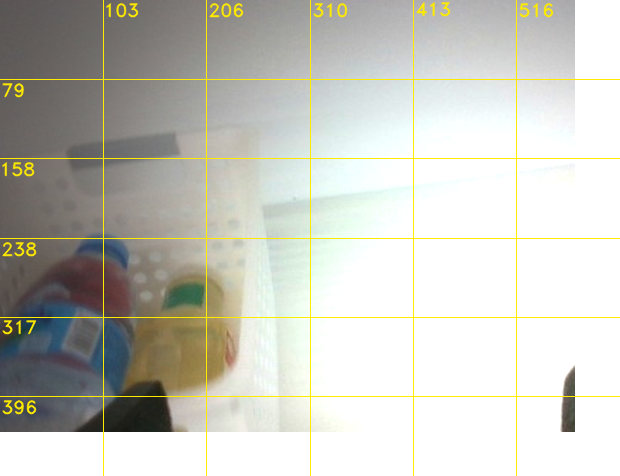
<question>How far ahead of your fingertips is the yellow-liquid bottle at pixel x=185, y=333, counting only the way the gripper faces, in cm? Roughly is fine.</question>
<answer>Approximately 24cm.</answer>
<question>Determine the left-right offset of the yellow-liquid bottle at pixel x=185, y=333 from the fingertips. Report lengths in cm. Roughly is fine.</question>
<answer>Should be 10cm to the left.</answer>
